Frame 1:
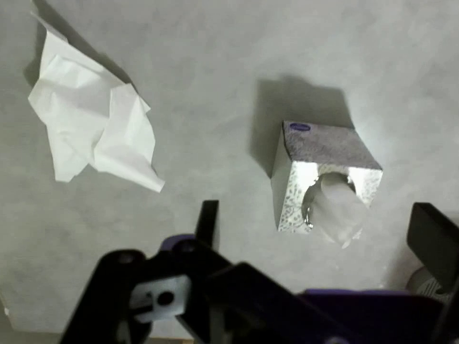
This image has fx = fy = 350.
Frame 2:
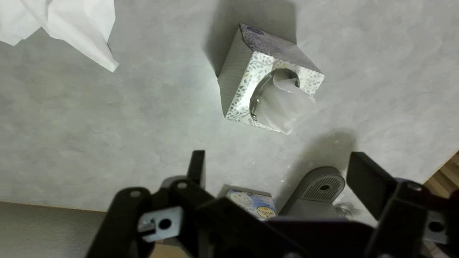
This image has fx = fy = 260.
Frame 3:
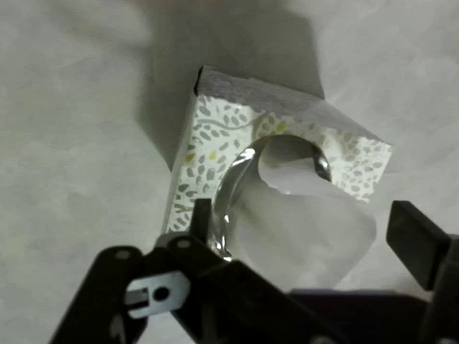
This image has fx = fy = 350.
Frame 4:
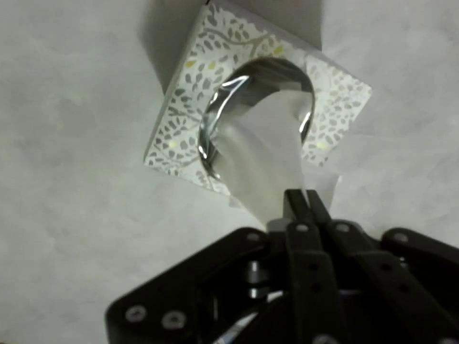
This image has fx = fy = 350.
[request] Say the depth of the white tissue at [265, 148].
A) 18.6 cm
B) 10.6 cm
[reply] A)
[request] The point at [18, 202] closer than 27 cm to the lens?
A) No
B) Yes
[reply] A)
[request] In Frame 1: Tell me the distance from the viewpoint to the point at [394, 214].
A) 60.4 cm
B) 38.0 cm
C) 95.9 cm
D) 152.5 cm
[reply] A)
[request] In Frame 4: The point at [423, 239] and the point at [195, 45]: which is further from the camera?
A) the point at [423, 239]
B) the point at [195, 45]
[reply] B)
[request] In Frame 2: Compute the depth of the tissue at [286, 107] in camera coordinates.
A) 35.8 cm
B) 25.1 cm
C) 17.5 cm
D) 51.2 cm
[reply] A)
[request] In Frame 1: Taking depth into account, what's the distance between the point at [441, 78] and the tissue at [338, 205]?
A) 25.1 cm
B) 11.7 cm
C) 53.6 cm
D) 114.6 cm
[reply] A)
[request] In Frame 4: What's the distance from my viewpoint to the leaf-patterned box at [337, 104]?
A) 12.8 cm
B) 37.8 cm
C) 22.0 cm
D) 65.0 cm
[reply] C)
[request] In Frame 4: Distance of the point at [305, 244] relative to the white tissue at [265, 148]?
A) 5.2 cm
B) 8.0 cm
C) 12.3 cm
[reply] B)
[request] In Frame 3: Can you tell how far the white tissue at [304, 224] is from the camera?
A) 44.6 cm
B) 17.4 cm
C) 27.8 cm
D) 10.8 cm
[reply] B)
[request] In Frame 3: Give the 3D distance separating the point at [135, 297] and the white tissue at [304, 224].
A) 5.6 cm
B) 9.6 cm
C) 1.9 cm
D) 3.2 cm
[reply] B)
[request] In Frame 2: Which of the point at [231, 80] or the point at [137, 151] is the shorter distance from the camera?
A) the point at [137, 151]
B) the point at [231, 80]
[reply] B)
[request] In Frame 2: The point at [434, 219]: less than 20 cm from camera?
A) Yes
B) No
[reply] A)
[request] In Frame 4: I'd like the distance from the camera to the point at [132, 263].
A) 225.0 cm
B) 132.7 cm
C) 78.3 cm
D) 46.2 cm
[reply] D)
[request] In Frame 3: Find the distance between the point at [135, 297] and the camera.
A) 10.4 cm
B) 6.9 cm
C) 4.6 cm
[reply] A)
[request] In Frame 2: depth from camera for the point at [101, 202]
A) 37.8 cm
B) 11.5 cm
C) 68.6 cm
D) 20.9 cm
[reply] C)
